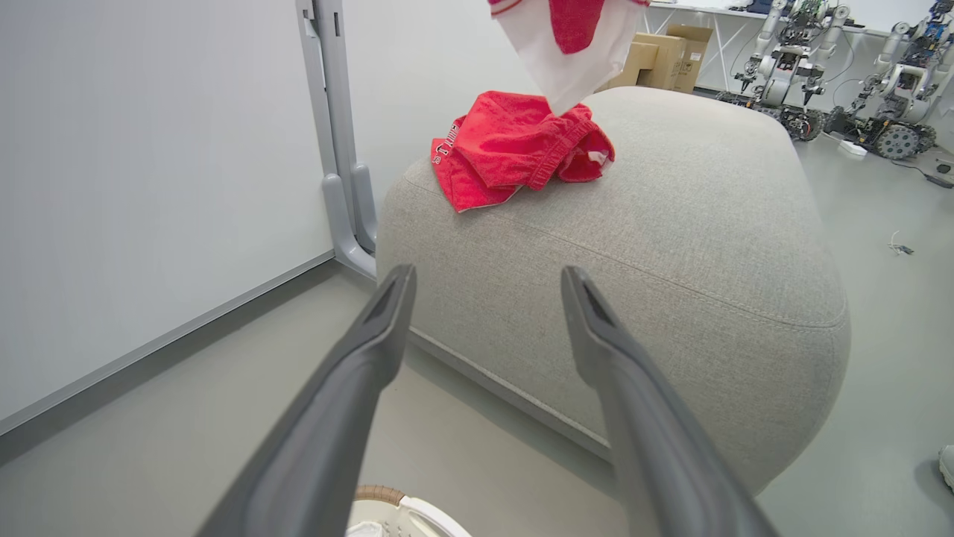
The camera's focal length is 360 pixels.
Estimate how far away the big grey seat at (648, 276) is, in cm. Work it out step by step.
Real span ≈ 52.3 cm
Edge pixels: (380, 211), (850, 325)
Apparent span = √((850 - 380)² + (325 - 211)²) = 484 px
Depth = focal length × real span / apparent span = 360 × 52.3 / 484 = 38.9 cm
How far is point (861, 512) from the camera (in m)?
0.48
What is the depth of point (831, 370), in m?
0.30
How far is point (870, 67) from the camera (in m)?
2.22
